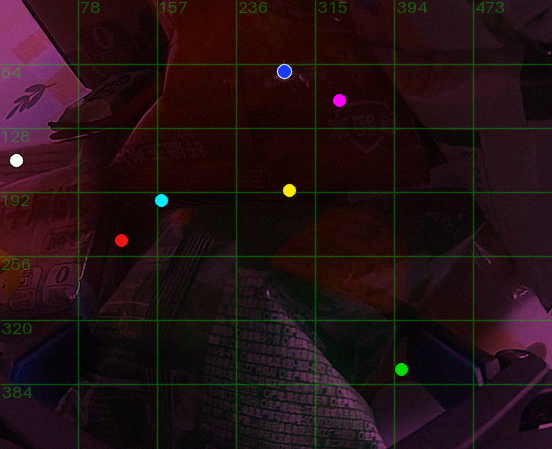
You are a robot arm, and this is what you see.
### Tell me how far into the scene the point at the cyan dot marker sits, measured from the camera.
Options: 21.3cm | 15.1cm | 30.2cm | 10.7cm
21.3cm

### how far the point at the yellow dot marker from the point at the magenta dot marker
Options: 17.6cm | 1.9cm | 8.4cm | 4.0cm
4.0cm

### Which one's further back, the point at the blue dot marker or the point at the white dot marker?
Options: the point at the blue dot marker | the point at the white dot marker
the point at the white dot marker

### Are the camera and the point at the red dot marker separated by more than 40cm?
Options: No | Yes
No

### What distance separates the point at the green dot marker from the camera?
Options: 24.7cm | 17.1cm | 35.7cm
17.1cm

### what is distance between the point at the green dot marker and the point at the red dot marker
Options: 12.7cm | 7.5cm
12.7cm

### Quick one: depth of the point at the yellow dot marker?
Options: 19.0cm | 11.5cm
19.0cm

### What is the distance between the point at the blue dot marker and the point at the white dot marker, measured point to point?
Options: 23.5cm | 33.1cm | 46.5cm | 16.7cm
16.7cm

